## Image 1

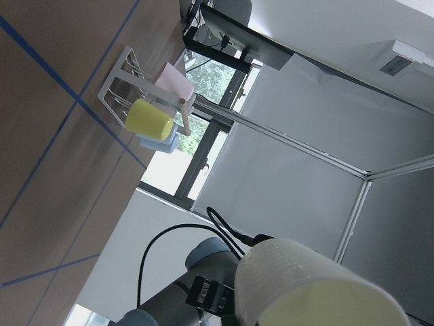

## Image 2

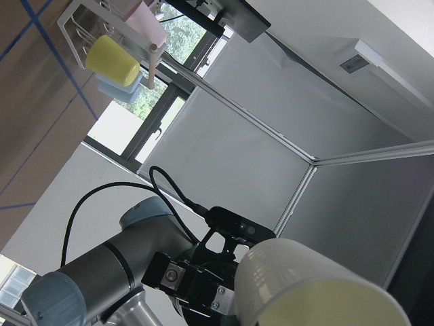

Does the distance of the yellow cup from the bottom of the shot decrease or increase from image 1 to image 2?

Increase

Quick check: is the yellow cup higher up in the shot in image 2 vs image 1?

Yes

